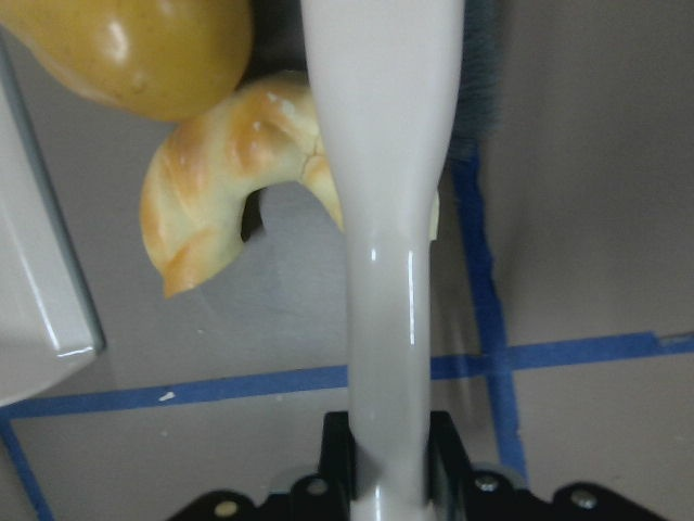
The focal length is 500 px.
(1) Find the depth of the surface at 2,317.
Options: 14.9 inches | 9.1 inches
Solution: 9.1 inches
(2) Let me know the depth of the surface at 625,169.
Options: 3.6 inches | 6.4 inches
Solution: 6.4 inches
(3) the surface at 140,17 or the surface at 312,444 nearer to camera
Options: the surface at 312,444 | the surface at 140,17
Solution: the surface at 140,17
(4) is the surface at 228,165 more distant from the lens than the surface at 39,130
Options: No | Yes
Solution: No
